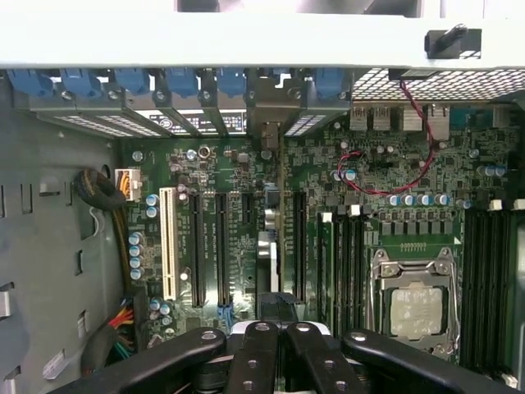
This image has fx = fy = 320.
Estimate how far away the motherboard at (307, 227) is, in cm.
26.2
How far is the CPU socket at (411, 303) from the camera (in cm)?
26.9
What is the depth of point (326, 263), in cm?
26.1
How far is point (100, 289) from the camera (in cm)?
22.2
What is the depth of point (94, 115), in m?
0.154
